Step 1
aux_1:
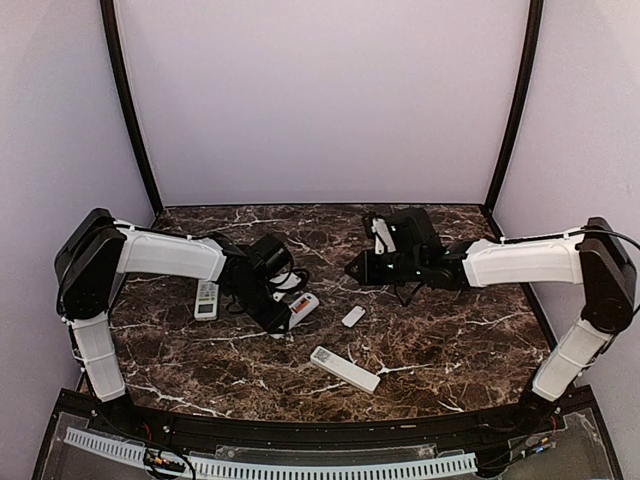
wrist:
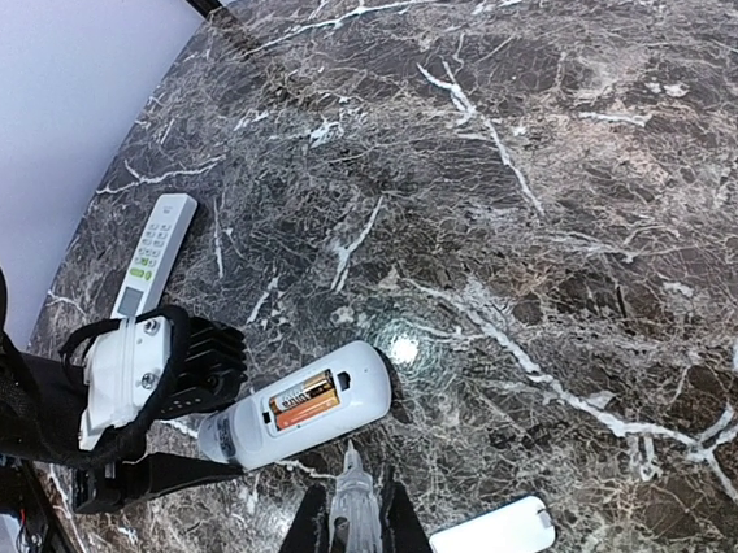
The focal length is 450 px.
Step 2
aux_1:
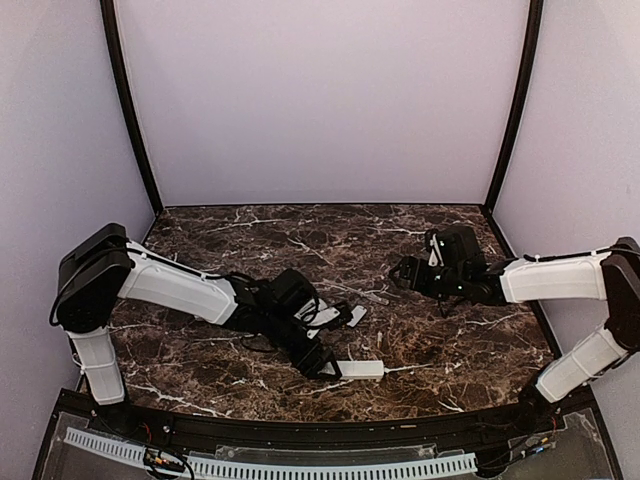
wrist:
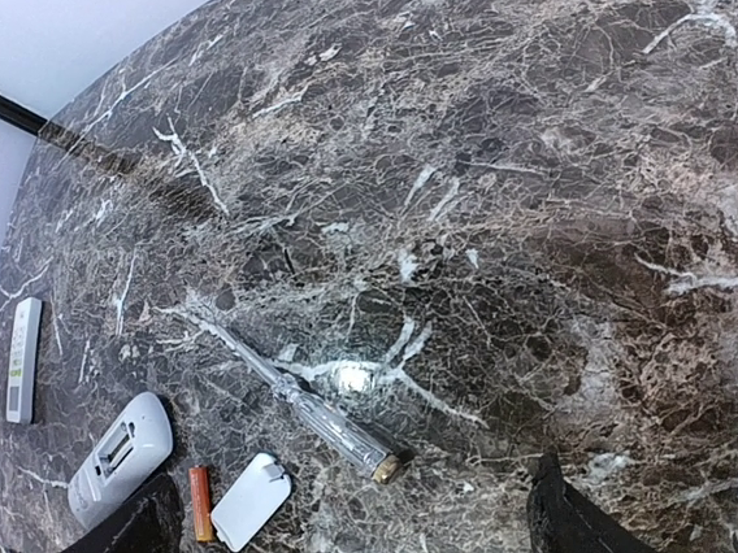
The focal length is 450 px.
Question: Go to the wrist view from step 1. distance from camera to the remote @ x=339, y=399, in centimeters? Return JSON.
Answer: {"answer_cm": 22.9}

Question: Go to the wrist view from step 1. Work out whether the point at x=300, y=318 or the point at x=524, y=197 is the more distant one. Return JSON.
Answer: {"answer": "point at x=300, y=318"}

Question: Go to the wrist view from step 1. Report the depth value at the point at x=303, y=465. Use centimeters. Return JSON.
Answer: {"answer_cm": 24.7}

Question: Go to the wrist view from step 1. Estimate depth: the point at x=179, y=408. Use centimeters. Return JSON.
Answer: {"answer_cm": 17.2}

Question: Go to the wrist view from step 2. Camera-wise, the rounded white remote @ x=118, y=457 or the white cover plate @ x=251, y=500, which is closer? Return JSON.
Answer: {"answer": "white cover plate"}

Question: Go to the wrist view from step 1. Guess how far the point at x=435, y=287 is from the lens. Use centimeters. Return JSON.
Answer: {"answer_cm": 25.0}

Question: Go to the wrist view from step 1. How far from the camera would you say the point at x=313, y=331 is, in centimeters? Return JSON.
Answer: {"answer_cm": 27.9}

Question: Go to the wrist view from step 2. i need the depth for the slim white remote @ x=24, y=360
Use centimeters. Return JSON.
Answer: {"answer_cm": 36.3}

